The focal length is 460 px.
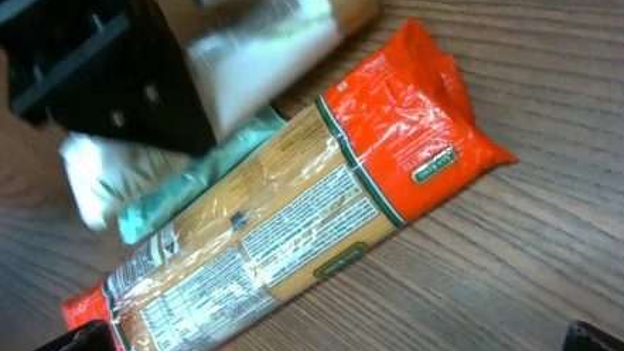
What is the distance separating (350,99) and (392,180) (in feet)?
0.16

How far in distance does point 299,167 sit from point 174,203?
9.9 centimetres

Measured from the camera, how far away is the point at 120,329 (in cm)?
28.4

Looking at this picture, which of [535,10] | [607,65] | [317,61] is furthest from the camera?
[317,61]

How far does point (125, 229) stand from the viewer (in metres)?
0.31

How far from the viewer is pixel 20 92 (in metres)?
0.20

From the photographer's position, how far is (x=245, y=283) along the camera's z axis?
0.26 m

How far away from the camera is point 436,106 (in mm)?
223

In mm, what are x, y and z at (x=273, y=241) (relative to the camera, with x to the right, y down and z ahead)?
(-20, 36, 250)

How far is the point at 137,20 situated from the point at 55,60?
0.128 feet

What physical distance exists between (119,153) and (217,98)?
60 mm

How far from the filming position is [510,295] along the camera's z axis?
21.8cm

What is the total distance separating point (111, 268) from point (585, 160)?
0.33 meters

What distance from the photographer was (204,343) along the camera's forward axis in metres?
0.27

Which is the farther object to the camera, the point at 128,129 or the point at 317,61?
the point at 317,61

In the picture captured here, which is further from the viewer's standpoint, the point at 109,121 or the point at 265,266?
the point at 265,266

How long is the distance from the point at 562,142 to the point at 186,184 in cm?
21.9

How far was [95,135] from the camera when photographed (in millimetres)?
218

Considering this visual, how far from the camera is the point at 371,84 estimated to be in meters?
0.24

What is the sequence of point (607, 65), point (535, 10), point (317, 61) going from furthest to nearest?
point (317, 61)
point (535, 10)
point (607, 65)

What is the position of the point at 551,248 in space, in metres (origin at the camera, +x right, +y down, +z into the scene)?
(0.115, 0.035, 0.213)

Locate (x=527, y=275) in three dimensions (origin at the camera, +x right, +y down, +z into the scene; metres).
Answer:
(0.104, 0.048, 0.216)

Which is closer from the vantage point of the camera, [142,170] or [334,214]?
[334,214]
